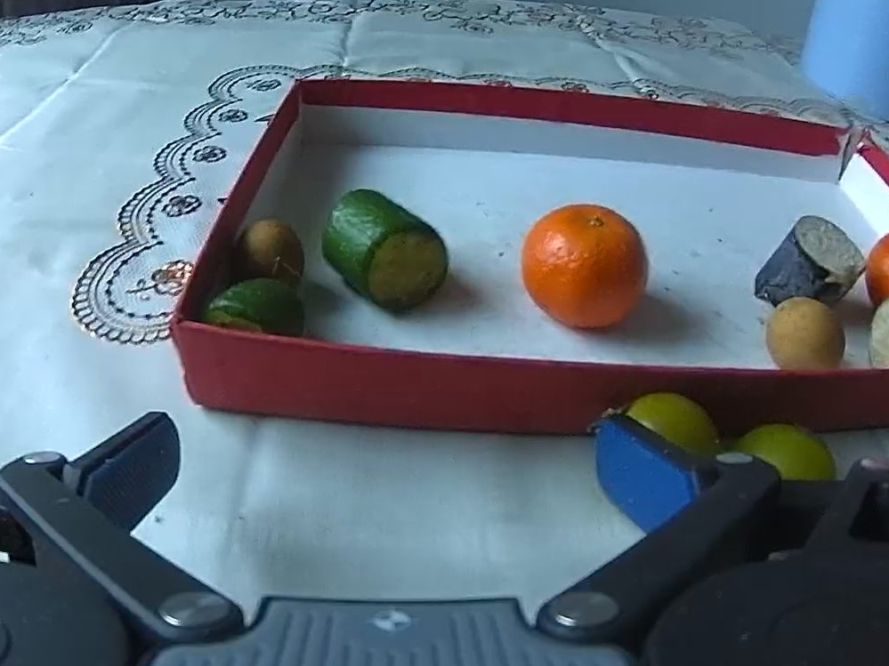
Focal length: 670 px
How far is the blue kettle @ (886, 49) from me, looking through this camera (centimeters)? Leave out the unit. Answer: 42.5
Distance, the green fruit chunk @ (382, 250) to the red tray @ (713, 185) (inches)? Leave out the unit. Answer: 7.8
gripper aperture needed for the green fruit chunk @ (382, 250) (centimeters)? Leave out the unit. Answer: 4.4
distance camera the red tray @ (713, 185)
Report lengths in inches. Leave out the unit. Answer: 12.3
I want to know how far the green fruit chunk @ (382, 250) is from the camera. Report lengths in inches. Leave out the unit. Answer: 8.4
